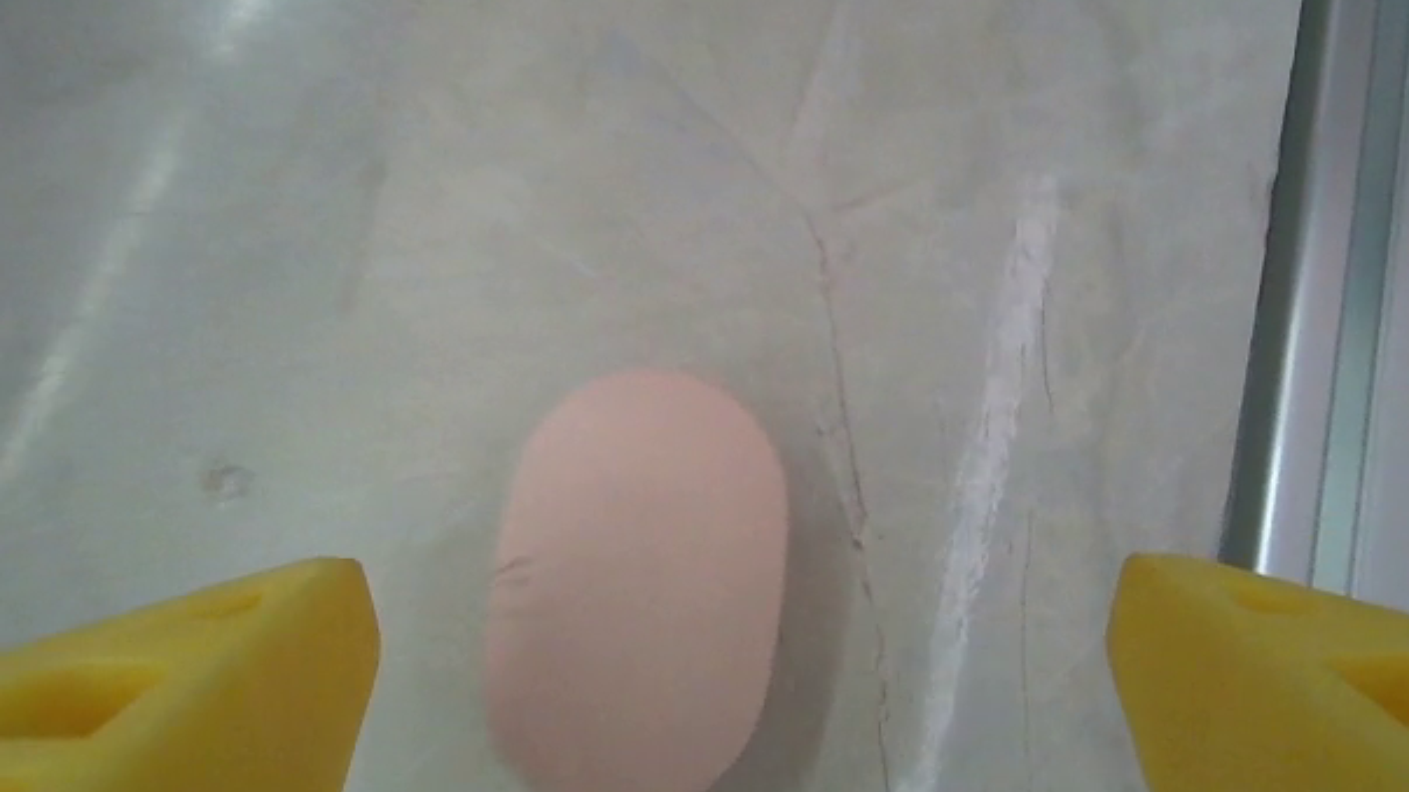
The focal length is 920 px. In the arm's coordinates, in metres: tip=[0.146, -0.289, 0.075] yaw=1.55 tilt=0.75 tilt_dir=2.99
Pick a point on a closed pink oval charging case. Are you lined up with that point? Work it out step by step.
Closed pink oval charging case: pixel (636, 587)
Going straight down, the gripper lands at: (711, 590)
Gap right in the image ~ -0.010 m
Gap up in the image ~ 0.001 m
Image right, in the arm's axes = (cos(yaw), sin(yaw)) = (cos(1.55), sin(1.55)) = (0.021, 1.000)
Image up, in the arm's axes = (-sin(yaw), cos(yaw)) = (-1.000, 0.021)
Move = gap right * image right + gap up * image up = -0.010 * (0.021, 1.000) + 0.001 * (-1.000, 0.021) = (-0.001, -0.010) m
Goal = tip + move = (0.146, -0.289) + (-0.001, -0.010) = (0.145, -0.299) m
Length of the move = sqrt((-0.001)**2 + (-0.010)**2) = 0.010 m
Lined up (within 0.02 m)? 0.010 < 0.02, so yes
